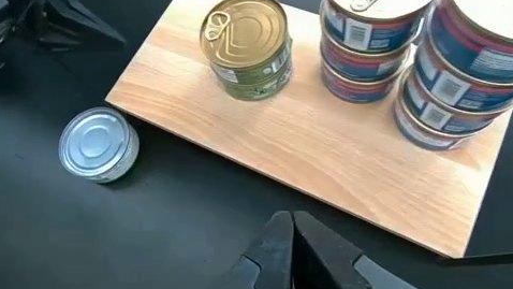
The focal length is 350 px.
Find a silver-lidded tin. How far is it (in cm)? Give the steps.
Position in the image: (99, 139)
Edges: (72, 173), (125, 119)
Span in the image = sqrt((125 - 72)^2 + (173 - 119)^2) = 76 px
Physical span ≈ 8.2 cm
Depth = focal length * physical span / span in the image = 350 * 8.2 / 76 = 37.8 cm
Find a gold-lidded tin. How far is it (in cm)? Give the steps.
Position in the image: (245, 34)
Edges: (201, 47), (286, 32)
Span in the image = sqrt((286 - 201)^2 + (47 - 32)^2) = 86 px
Physical span ≈ 8.1 cm
Depth = focal length * physical span / span in the image = 350 * 8.1 / 86 = 33.0 cm
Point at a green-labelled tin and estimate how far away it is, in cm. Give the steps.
Position in the image: (261, 90)
Edges: (228, 94), (290, 75)
Span in the image = sqrt((290 - 228)^2 + (94 - 75)^2) = 65 px
Physical span ≈ 6.7 cm
Depth = focal length * physical span / span in the image = 350 * 6.7 / 65 = 36.1 cm
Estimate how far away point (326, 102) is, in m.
0.36
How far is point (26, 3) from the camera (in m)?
0.30
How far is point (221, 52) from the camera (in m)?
0.32
